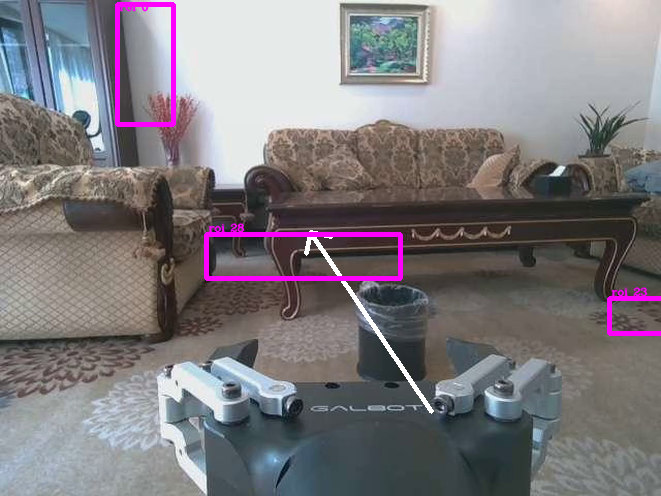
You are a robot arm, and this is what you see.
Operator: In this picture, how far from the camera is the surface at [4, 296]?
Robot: 1.45 m
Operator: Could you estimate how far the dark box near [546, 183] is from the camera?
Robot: 1.97 m
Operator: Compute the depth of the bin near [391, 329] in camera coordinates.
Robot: 1.21 m
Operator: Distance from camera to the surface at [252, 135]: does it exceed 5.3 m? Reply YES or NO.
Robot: NO
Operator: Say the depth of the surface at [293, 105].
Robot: 3.59 m
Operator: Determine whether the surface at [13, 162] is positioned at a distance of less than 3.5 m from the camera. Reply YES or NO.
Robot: YES
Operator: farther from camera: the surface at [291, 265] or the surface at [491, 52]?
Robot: The surface at [491, 52]
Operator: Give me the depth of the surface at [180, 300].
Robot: 1.79 m
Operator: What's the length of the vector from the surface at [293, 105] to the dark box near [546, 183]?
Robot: 2.34 m
